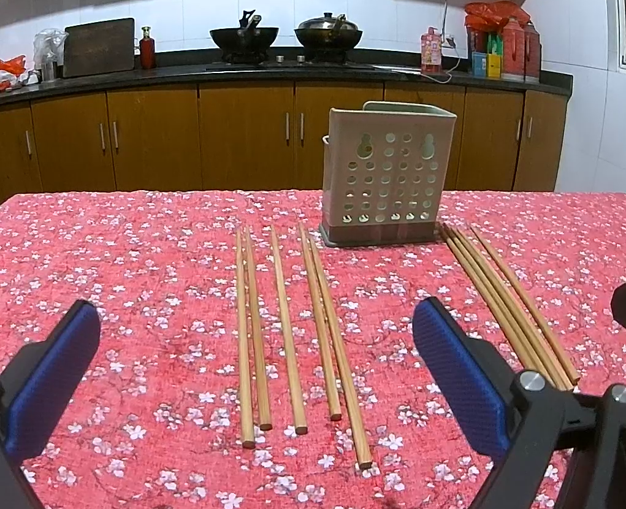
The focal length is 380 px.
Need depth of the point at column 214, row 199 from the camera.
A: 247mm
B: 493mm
B
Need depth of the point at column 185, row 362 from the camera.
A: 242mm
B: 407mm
A
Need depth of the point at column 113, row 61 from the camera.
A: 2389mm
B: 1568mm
B
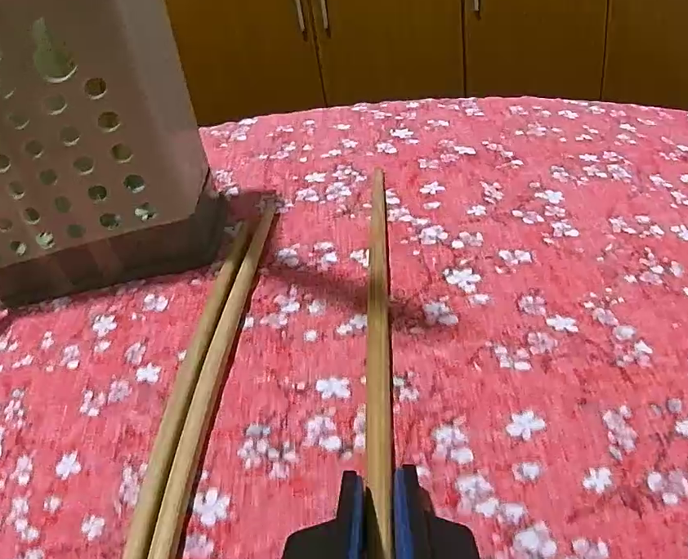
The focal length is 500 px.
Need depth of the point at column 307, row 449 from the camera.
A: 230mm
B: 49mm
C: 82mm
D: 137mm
D
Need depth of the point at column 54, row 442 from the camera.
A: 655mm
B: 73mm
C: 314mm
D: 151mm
D
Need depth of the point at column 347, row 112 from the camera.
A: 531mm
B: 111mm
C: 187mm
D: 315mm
D
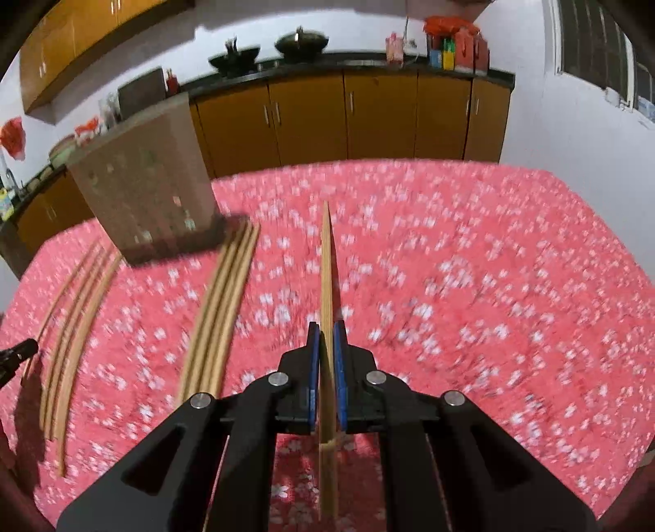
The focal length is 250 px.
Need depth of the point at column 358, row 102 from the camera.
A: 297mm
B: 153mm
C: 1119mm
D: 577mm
C
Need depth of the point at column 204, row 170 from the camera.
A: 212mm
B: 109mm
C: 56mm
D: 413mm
A
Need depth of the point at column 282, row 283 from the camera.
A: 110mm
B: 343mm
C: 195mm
C
